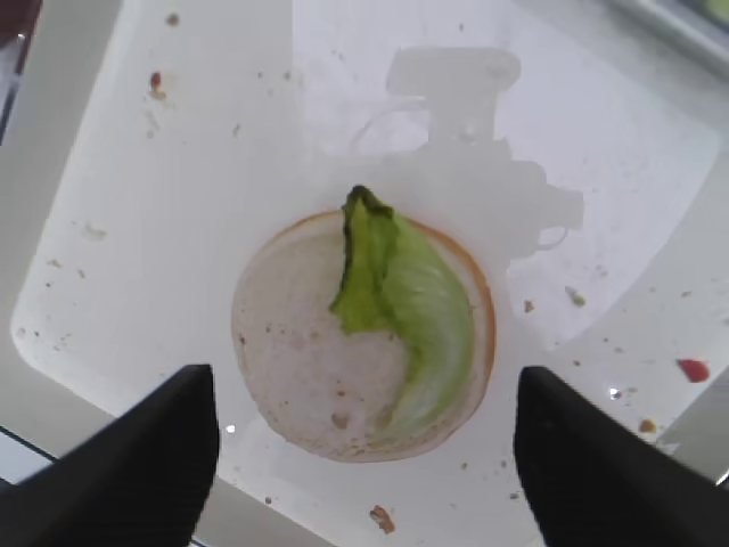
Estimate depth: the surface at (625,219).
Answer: Roughly 18.0 centimeters
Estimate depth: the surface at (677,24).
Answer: Roughly 15.6 centimeters
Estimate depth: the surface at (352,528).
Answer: Roughly 23.5 centimeters
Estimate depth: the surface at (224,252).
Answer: Roughly 20.3 centimeters
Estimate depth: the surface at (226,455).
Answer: Roughly 23.3 centimeters
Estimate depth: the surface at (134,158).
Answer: Roughly 19.7 centimeters
